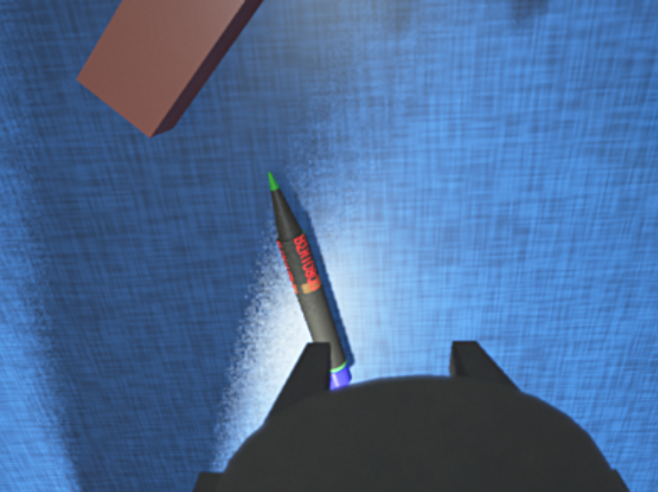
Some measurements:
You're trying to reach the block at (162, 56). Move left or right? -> left
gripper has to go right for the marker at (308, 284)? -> no
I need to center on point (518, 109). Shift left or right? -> right
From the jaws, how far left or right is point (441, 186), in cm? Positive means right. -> 3
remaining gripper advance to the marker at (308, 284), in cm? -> 10
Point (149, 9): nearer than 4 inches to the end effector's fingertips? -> no
